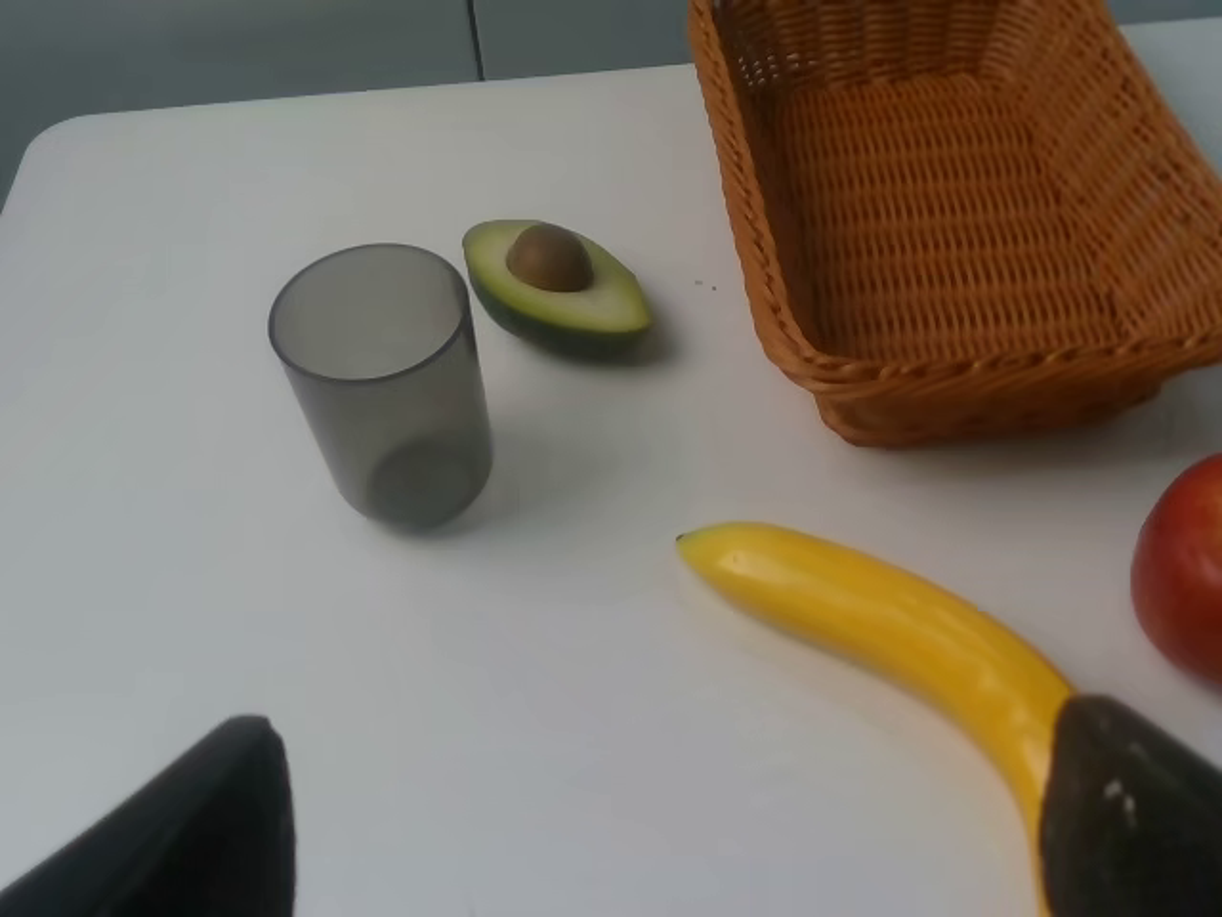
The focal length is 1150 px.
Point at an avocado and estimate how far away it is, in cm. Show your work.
Pixel: (558, 289)
Edge pixels: (464, 242), (643, 332)
Apparent span = √((643 − 464)² + (332 − 242)²) = 200 px
Actual span ≈ 8.8 cm
Distance from the camera = focal length × actual span / apparent span = 1150 × 8.8 / 200 = 50.6 cm
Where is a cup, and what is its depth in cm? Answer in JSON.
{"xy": [380, 381], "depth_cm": 38.1}
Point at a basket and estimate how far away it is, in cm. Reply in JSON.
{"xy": [993, 381], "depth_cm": 41.2}
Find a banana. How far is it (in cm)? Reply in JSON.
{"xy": [881, 619], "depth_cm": 39.4}
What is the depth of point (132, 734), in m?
0.408
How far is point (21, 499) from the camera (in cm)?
47.3
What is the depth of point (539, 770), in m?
0.396
